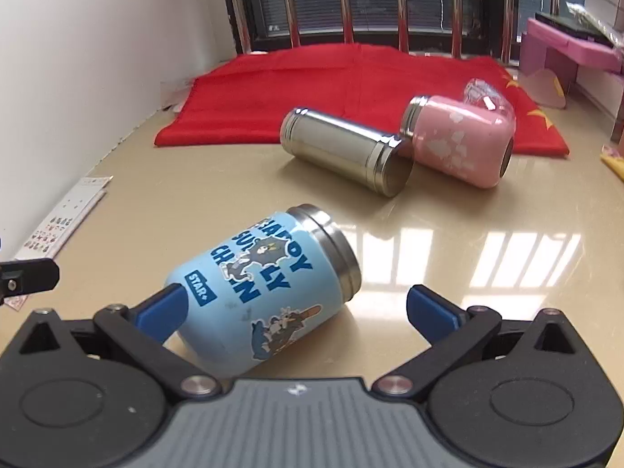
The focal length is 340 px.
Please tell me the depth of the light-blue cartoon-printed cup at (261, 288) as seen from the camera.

7.2 inches

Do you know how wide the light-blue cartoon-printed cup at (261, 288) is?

3.0 inches

